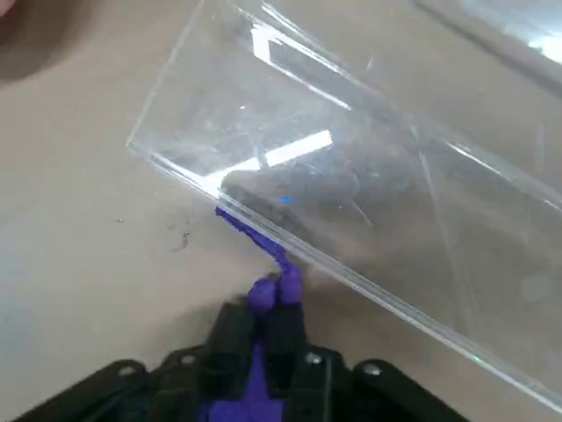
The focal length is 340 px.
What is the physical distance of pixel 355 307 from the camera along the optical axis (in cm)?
18.6

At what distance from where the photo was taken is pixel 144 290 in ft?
0.629

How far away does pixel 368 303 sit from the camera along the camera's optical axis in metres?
0.185

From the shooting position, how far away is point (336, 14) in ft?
0.559

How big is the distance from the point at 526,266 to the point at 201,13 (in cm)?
21.6

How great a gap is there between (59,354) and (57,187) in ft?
0.323

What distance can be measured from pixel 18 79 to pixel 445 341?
0.898ft

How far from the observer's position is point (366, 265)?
0.183 metres

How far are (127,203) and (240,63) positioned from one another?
9.7 cm

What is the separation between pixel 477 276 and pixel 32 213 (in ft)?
0.815

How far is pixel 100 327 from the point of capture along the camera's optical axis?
19.5cm

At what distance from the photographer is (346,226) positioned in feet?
0.596

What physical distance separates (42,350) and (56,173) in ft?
0.344

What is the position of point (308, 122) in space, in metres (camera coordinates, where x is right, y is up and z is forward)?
(0.013, 0.048, 0.177)

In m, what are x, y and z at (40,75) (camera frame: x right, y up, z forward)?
(-0.132, 0.076, 0.183)

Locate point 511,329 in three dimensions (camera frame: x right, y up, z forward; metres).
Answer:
(0.123, -0.062, 0.182)

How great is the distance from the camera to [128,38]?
0.178 meters

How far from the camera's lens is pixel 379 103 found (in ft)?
0.571
